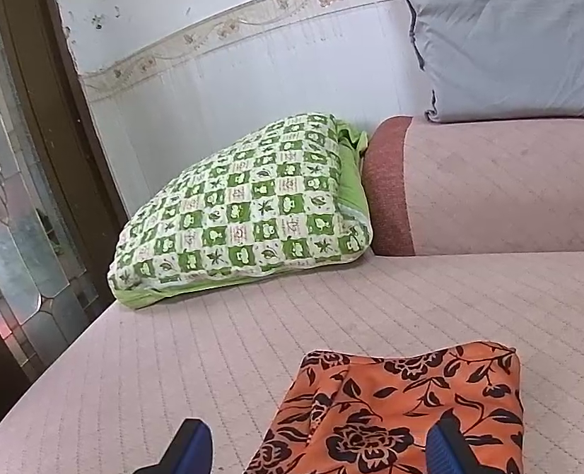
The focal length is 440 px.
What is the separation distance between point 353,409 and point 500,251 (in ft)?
1.656

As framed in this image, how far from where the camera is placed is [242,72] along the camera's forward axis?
3.790ft

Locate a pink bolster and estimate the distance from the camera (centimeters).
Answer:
(553,186), 68.9 centimeters

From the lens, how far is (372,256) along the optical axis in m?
0.830

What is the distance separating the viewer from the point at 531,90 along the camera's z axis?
29.83 inches

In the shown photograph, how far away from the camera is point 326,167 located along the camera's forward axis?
2.649 ft

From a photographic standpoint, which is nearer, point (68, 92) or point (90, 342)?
point (90, 342)

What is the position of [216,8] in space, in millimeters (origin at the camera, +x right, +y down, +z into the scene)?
(-215, -659, 1102)

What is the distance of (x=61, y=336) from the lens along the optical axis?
1.130 m

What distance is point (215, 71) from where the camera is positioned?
1.180 metres

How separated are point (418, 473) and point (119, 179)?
1318 mm

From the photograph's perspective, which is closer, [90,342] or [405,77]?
[90,342]

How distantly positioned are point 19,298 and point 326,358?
0.957 metres

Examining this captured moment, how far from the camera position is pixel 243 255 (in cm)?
76.6

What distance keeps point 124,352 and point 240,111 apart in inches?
30.18

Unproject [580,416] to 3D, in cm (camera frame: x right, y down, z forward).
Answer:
(30.5, 17.7, 35.3)

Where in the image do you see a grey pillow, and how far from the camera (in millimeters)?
(548, 38), 723 millimeters

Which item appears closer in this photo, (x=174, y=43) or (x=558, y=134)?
(x=558, y=134)

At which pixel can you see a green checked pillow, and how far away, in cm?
(243, 215), 77.4 cm

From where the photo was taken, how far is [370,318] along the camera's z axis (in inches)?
24.74
